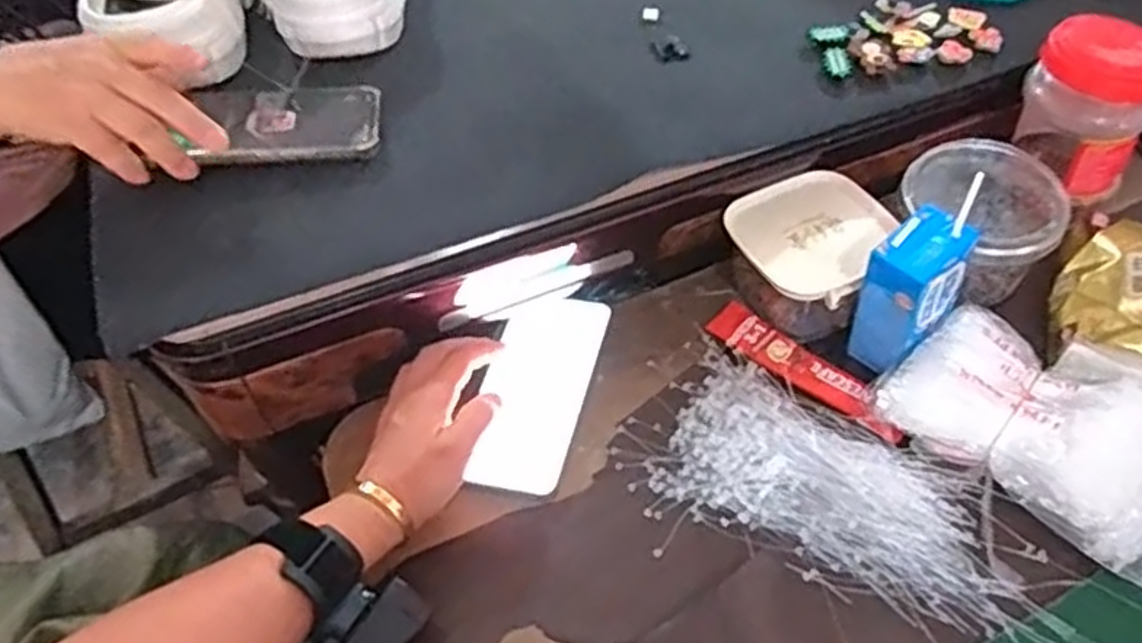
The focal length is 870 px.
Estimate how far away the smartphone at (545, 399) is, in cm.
59.7
